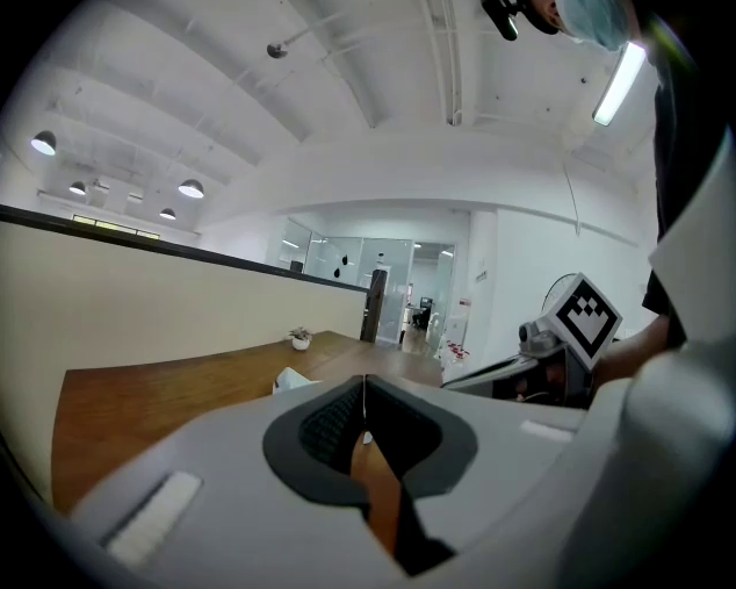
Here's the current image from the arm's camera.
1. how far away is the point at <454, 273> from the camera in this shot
3.269 metres
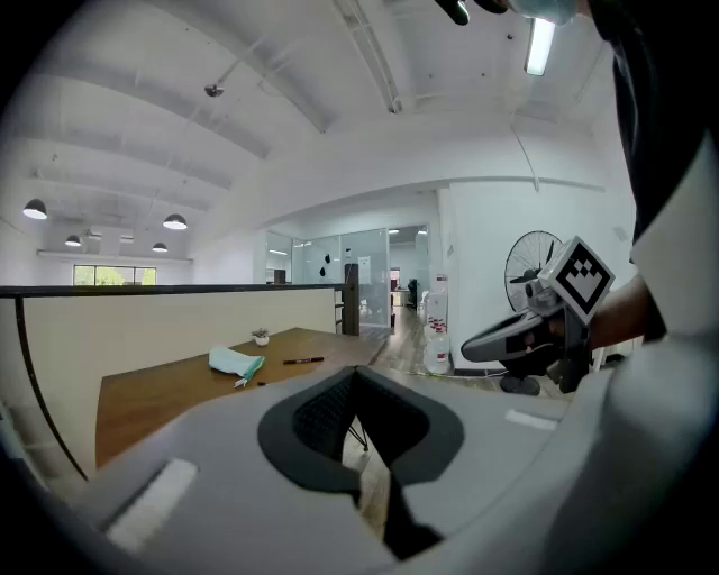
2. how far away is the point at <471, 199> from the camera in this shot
1.505 metres
